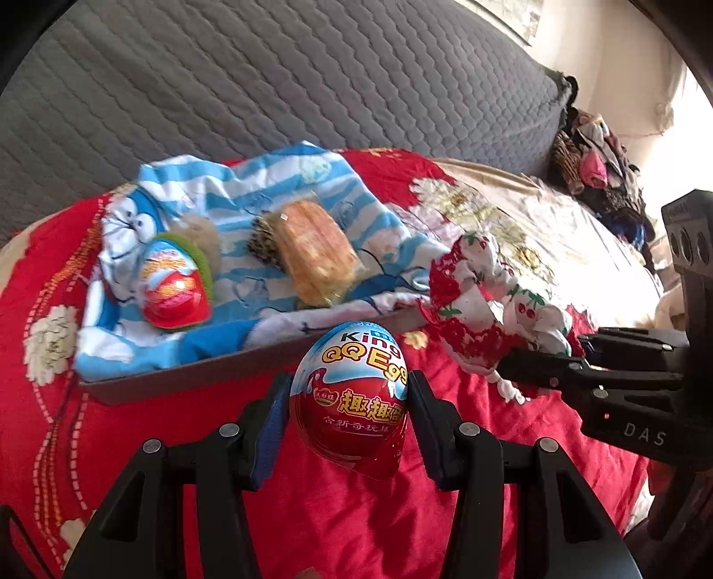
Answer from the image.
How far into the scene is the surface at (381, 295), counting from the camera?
19.2 cm.
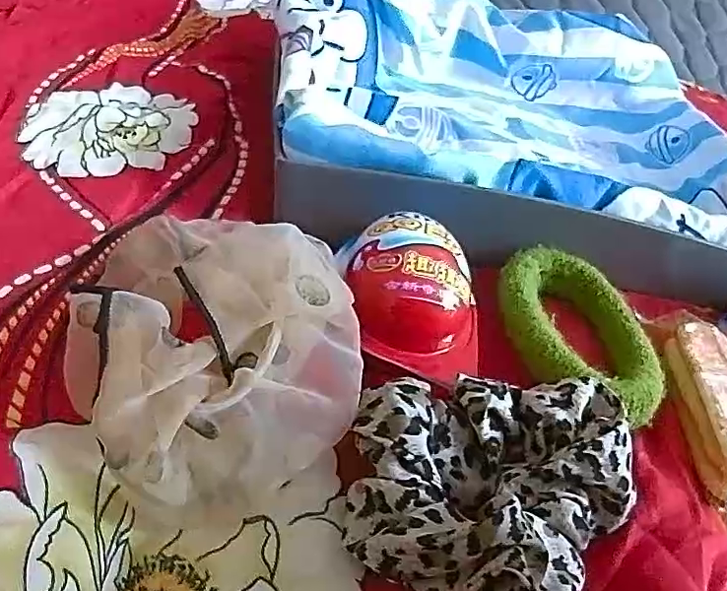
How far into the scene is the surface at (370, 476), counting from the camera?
17.1 cm.
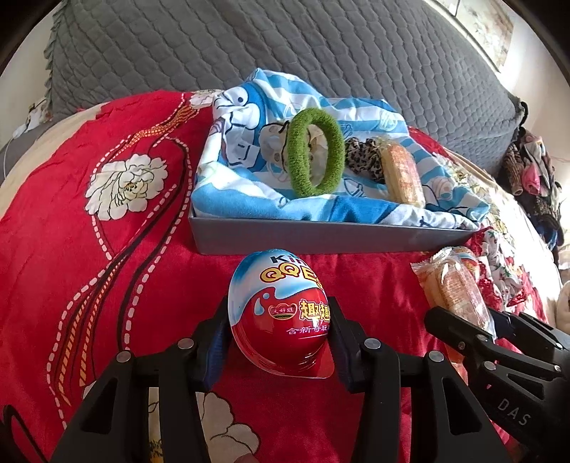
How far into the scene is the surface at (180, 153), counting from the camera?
20.6 cm.
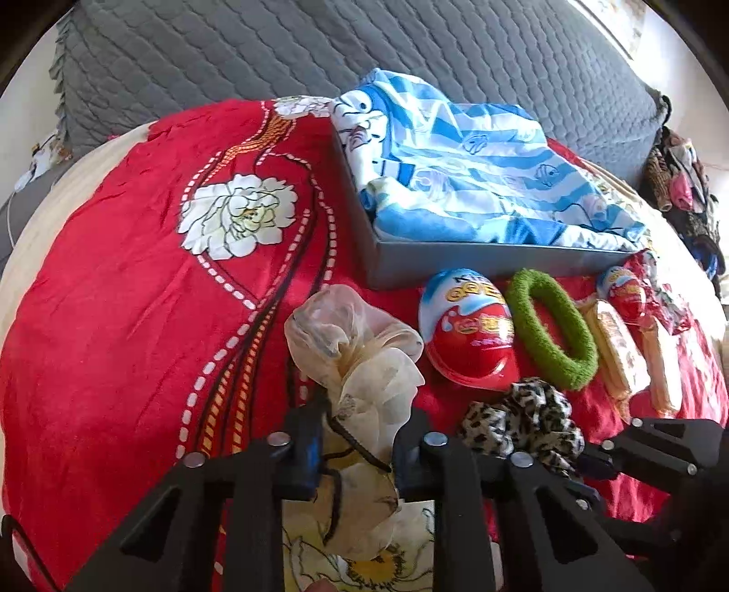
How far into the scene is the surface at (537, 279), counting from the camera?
17.0 cm.
